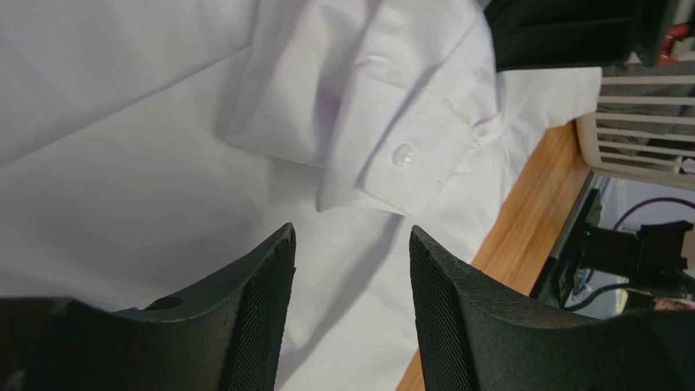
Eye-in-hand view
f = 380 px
Suppose the planner flips the frame vertically. Which side, right or left, holds the shirt located at <108, 104>?
(A) left
(B) right
Answer: (A)
Suppose the shirt located at <108, 104> gets nudged to the right in the picture; would it end up more centred?
(A) yes
(B) no
Answer: (A)
